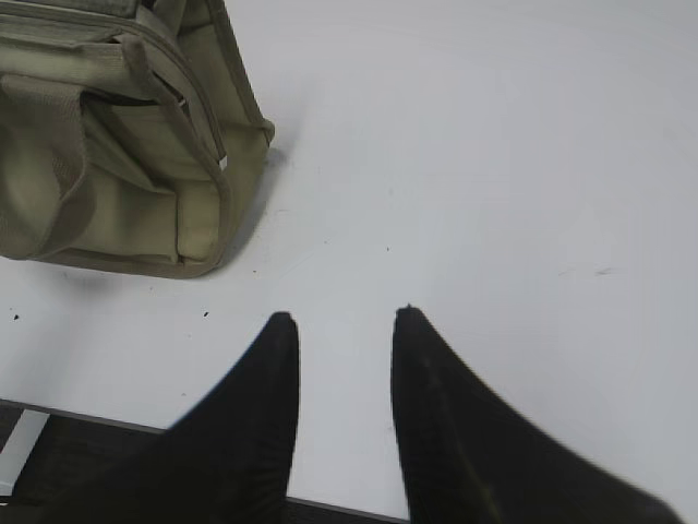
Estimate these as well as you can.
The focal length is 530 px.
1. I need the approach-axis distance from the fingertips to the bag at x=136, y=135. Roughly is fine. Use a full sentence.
Along the tool axis, the bag at x=136, y=135 sits beyond the tool tip by 9in.
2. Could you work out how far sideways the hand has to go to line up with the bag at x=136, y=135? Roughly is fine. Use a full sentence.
The side-to-side move that centers the gripper on the bag at x=136, y=135 is 5in left.
